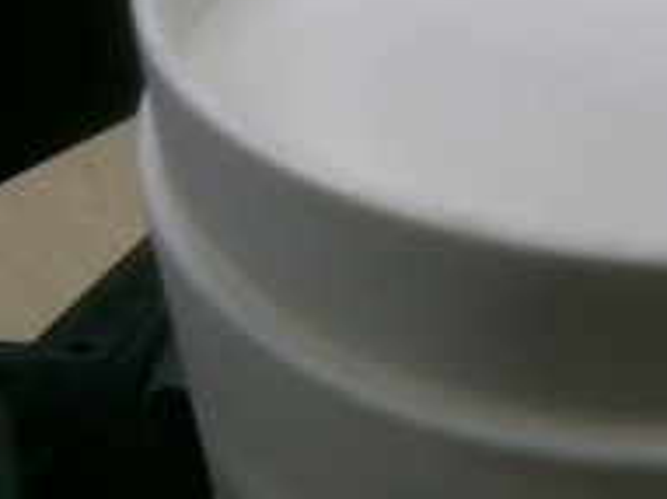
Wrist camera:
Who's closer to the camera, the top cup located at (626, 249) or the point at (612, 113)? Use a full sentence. Weighing the top cup located at (626, 249) against the point at (612, 113) for camera distance, the nearer is the top cup located at (626, 249).
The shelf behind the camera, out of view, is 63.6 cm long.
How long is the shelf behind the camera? 63.6 cm
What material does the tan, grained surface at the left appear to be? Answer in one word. Wood
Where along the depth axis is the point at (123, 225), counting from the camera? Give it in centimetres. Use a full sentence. The point at (123, 225) has a depth from the camera of 46.1 cm.
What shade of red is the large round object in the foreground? It's white, not red.
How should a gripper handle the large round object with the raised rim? Grip it gently by its raised rim so that its wall isn't squashed.
